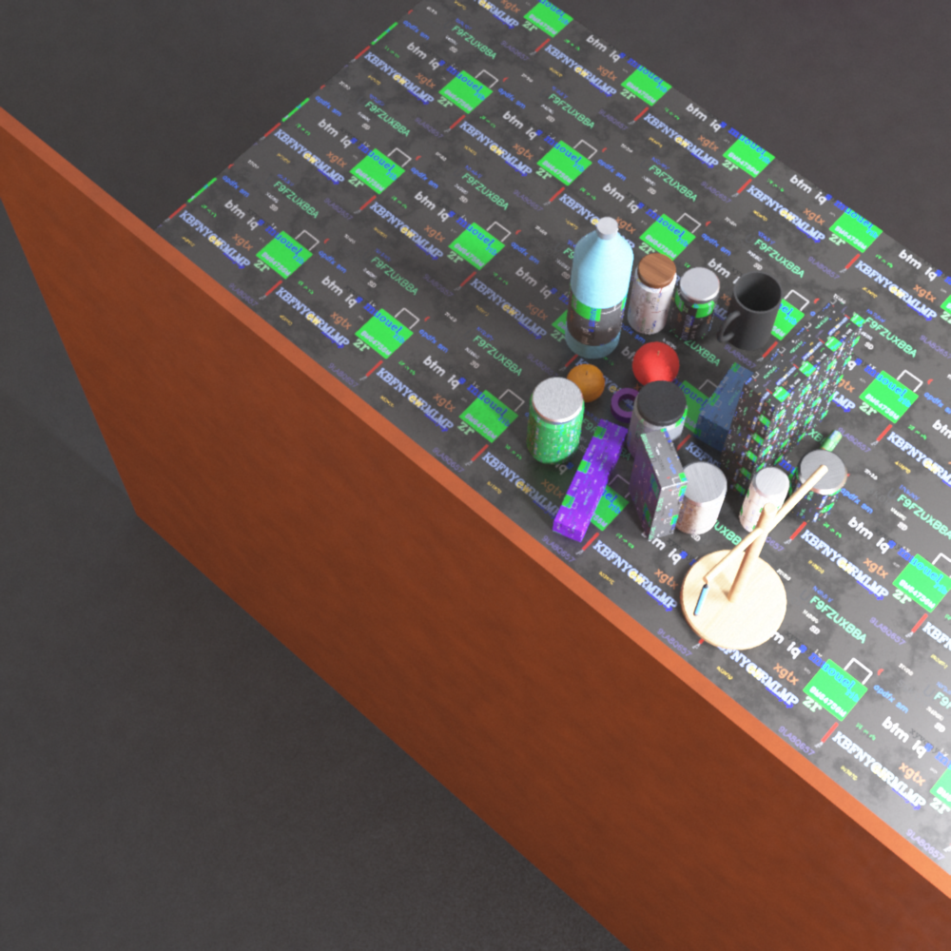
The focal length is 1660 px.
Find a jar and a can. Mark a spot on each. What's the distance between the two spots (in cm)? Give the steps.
Jar: at (651, 293), depth ≈ 256.1 cm
Can: at (823, 491), depth ≈ 244.0 cm
Difference across the image ≈ 38.7 cm
Depth difference = 256.1 - 244.0 = 12.1 cm
Distance = √(difference across the image² + depth difference²) = √(38.7² + 12.1²) = 40.5 cm
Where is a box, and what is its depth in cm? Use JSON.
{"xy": [788, 395], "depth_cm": 229.7}
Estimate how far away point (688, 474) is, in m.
2.45
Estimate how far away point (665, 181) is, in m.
2.81
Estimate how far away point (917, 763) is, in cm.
237.7
